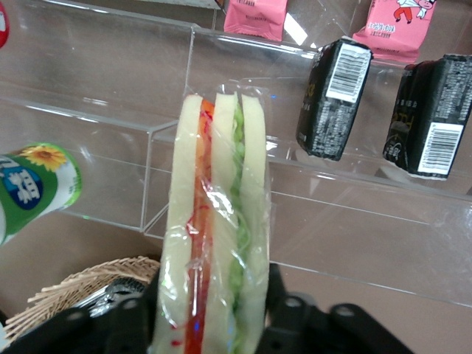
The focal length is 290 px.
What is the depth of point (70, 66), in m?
0.302
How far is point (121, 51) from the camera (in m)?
0.298
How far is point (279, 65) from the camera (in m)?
0.286
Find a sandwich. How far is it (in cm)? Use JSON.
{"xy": [214, 276], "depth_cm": 11.4}
